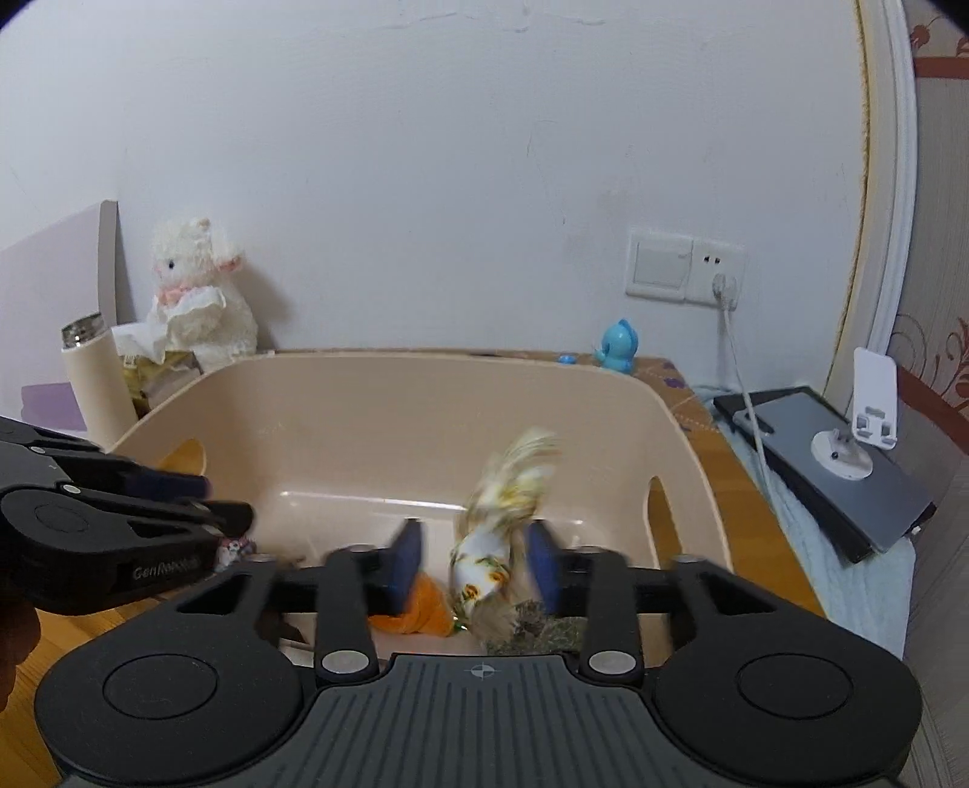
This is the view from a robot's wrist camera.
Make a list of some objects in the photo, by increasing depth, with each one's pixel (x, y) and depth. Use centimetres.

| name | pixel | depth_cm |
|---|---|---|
| beige plastic basket | [329, 451] | 32.0 |
| white plush lamb | [197, 303] | 45.4 |
| blue toy figurine | [619, 342] | 50.9 |
| white wall socket | [709, 258] | 52.2 |

